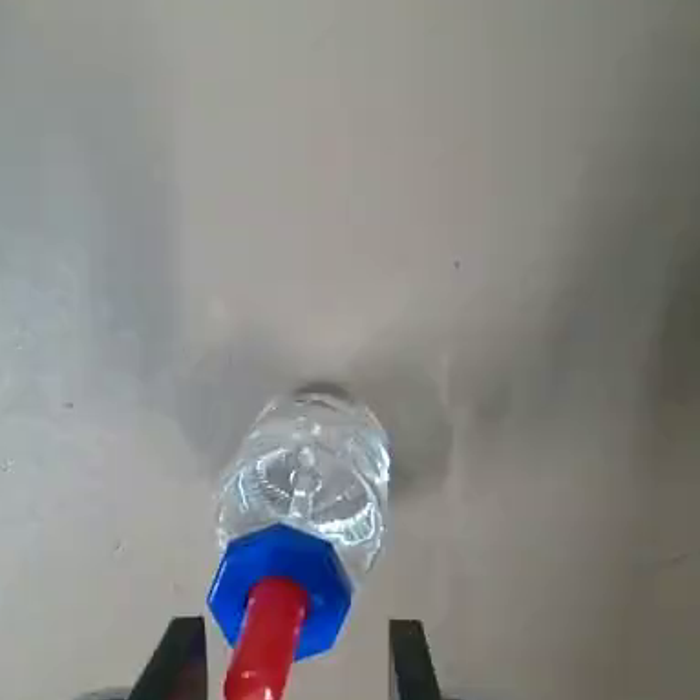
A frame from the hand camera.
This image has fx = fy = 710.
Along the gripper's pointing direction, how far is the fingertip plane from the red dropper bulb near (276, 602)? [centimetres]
1.3 cm in the pointing direction.
